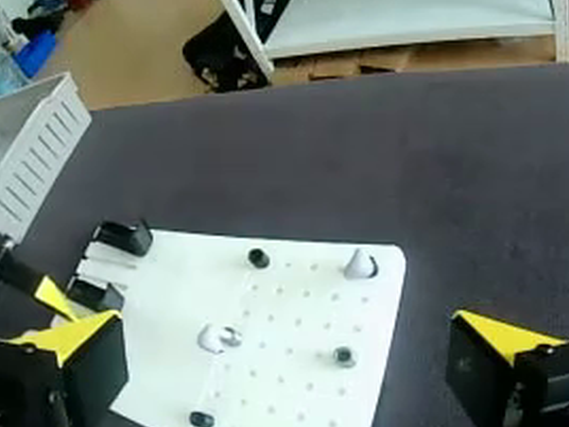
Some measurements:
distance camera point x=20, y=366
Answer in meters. Estimated at 0.067m.
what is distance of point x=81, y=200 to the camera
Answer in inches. I'd say 18.9in.
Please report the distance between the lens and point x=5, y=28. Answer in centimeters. Point x=5, y=28 sits about 345.5cm away.
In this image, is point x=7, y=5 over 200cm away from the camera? yes
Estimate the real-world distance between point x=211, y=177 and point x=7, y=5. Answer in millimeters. Close to 4502mm.
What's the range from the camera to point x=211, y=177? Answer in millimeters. Roughly 411mm from the viewpoint.
